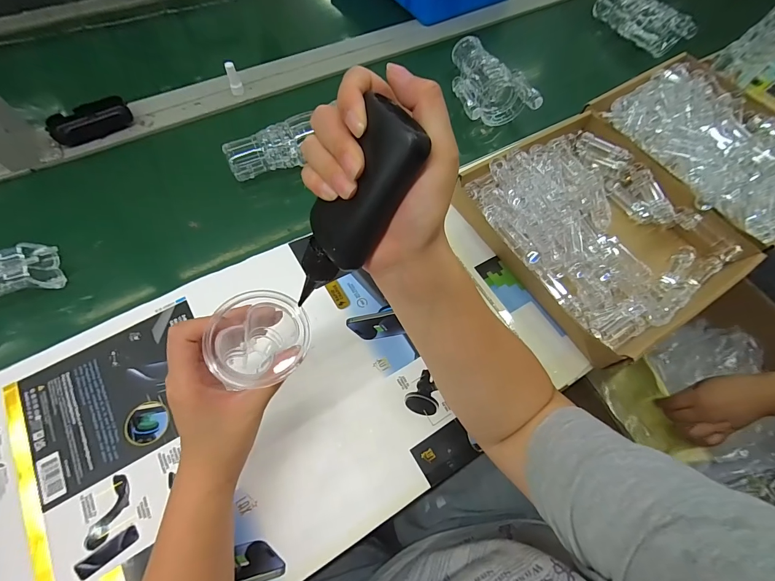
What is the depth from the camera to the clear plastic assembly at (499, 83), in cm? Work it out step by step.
Edge pixels: (467, 35), (535, 110)
Real size across the line of sight ≈ 17.7 cm
Apparent size = sqrt((535 - 467)^2 + (110 - 35)^2) = 101 px
Focal length ≈ 350 px
Distance from the camera = focal length * real size / apparent size = 350 * 17.7 / 101 = 61.3 cm
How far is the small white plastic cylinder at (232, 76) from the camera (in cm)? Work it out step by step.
Edge pixels: (228, 60), (239, 96)
Real size across the line of sight ≈ 6.2 cm
Apparent size = sqrt((239 - 228)^2 + (96 - 60)^2) = 38 px
Distance from the camera = focal length * real size / apparent size = 350 * 6.2 / 38 = 57.1 cm
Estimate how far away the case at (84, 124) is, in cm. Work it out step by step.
Edge pixels: (49, 134), (129, 108)
Real size across the line of sight ≈ 13.0 cm
Apparent size = sqrt((129 - 49)^2 + (134 - 108)^2) = 84 px
Distance from the camera = focal length * real size / apparent size = 350 * 13.0 / 84 = 54.2 cm
